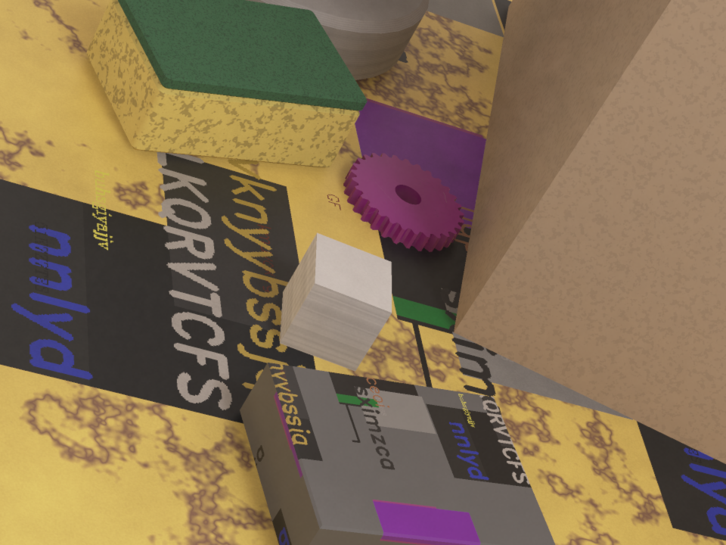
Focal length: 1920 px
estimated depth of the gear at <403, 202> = 80.7 cm.
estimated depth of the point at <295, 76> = 78.2 cm.
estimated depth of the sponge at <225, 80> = 75.5 cm.
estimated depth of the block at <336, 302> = 69.9 cm.
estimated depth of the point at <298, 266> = 72.7 cm.
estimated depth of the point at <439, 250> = 80.6 cm.
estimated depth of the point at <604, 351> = 76.2 cm.
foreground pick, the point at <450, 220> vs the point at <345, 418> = The point at <345, 418>.
